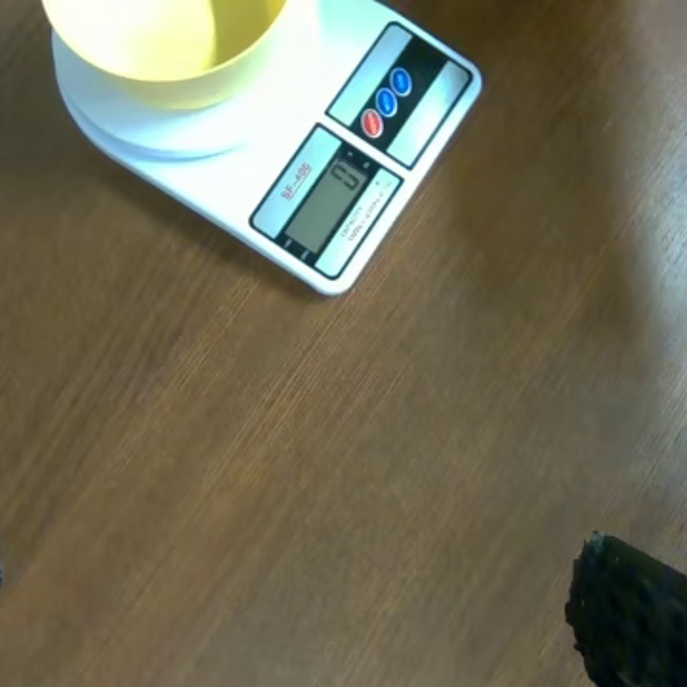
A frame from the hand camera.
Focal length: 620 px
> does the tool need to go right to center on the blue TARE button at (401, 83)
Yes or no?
Yes.
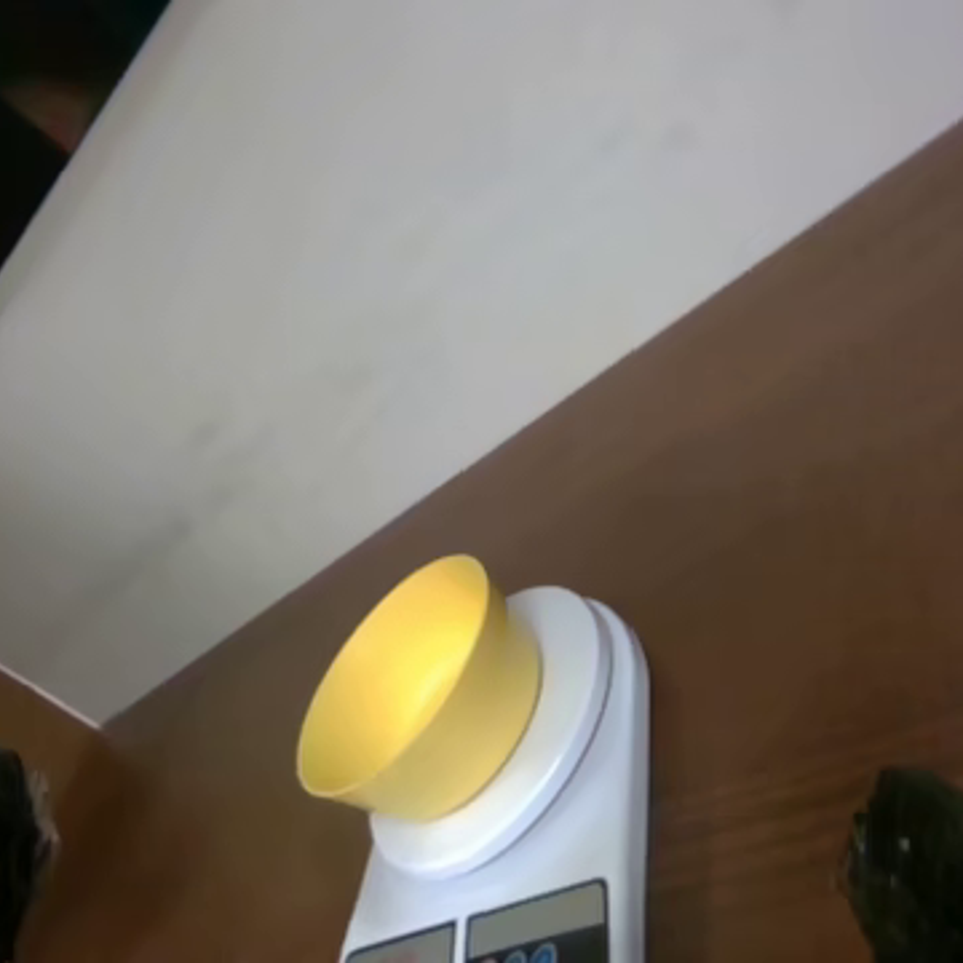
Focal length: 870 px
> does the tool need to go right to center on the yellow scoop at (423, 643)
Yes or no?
No.
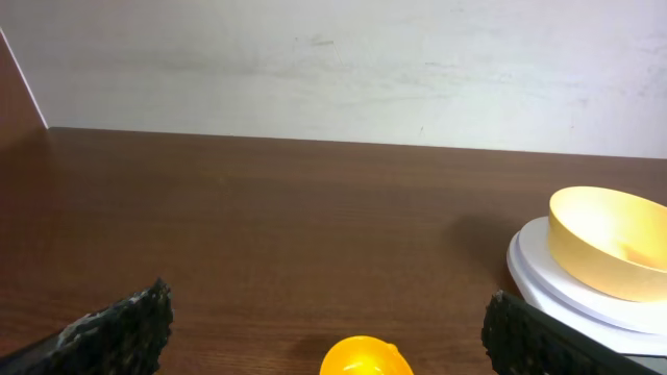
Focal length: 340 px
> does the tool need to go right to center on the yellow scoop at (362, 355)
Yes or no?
Yes.
